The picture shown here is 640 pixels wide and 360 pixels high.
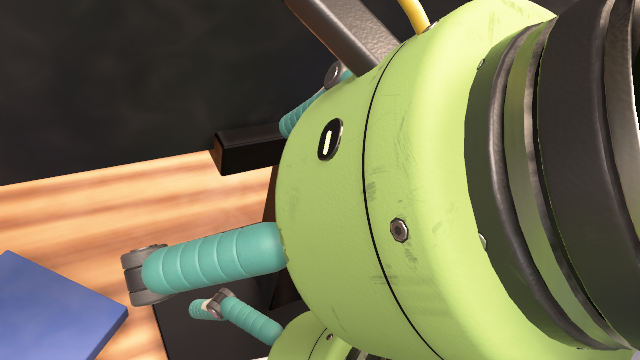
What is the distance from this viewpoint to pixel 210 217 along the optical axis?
0.537 meters

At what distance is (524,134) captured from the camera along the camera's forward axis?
0.208ft

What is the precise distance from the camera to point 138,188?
1.786 ft

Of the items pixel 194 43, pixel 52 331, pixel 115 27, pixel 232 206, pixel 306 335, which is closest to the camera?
pixel 115 27

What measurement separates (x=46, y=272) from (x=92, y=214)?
0.307 feet

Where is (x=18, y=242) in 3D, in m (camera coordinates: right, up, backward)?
(-0.322, -0.067, -0.459)

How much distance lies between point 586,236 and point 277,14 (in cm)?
19.8

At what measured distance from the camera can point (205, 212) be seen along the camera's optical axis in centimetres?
54.1

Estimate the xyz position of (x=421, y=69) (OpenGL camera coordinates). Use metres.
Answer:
(0.017, 0.019, -0.073)

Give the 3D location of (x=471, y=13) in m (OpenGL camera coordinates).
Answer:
(0.028, 0.031, -0.081)

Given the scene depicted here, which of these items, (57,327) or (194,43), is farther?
(57,327)

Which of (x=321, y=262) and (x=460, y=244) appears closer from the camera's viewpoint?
(x=460, y=244)

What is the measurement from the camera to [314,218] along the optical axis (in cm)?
9.2

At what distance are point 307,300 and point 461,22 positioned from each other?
0.071m

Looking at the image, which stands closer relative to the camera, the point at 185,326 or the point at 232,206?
the point at 185,326

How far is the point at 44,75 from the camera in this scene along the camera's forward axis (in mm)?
188

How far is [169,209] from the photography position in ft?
1.746

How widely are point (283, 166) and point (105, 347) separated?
38.9 cm

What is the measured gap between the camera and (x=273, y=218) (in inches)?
15.10

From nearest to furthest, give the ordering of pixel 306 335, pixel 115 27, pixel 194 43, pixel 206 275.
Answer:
pixel 206 275 < pixel 115 27 < pixel 194 43 < pixel 306 335

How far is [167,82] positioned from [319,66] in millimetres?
90

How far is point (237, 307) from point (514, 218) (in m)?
0.232

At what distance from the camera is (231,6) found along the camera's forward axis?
0.679 feet
